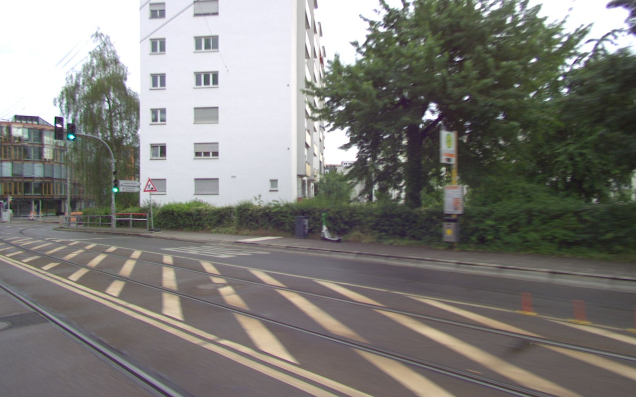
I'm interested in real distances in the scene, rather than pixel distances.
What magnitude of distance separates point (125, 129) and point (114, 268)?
1122 inches

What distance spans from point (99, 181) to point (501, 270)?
115ft

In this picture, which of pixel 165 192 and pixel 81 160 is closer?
pixel 165 192

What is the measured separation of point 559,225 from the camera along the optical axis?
1082 cm

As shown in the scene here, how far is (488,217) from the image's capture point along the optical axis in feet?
40.4

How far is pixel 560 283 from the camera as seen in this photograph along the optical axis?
8314mm

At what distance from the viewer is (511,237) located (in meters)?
11.6

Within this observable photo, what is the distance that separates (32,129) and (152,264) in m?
80.1

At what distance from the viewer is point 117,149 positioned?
35716 millimetres

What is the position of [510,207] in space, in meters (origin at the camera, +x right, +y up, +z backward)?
(5.47, -0.25, -11.63)

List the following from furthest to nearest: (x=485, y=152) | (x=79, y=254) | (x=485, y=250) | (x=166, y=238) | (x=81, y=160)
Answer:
(x=81, y=160), (x=166, y=238), (x=485, y=152), (x=79, y=254), (x=485, y=250)

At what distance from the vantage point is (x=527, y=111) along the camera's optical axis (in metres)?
13.0

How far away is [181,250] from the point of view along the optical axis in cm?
1522

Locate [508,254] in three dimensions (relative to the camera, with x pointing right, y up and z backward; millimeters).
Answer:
(5252, -1517, -11271)

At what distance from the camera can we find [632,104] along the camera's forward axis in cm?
1045

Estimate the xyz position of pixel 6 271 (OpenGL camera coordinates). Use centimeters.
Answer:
(-758, -173, -943)

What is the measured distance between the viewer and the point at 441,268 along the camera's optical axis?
32.9ft

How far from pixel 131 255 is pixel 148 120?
71.9 ft

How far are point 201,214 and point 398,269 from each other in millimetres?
14219

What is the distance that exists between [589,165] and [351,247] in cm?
1086

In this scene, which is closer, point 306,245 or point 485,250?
point 485,250

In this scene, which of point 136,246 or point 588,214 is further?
point 136,246

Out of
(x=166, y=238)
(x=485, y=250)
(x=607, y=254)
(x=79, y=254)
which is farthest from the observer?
(x=166, y=238)
